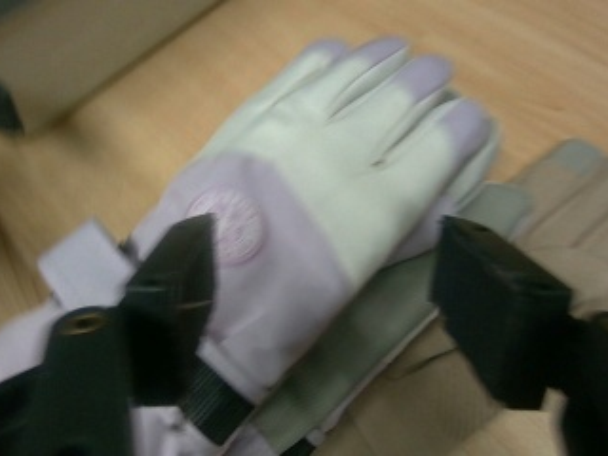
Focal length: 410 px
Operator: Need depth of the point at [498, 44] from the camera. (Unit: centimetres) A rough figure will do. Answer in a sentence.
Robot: Along the camera's viewing axis, the point at [498, 44] is 28 cm out.
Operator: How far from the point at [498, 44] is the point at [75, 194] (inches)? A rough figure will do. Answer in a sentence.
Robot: Taking depth into account, the point at [75, 194] and the point at [498, 44] are 11 in apart.
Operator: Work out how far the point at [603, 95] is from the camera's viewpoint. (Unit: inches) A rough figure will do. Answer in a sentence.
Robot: The camera sees the point at [603, 95] at a depth of 10 in.
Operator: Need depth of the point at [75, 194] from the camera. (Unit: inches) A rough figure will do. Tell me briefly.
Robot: The point at [75, 194] is at a depth of 10 in.
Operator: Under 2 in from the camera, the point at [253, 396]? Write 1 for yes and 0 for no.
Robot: 0
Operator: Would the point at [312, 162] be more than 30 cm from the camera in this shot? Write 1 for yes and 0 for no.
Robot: 0
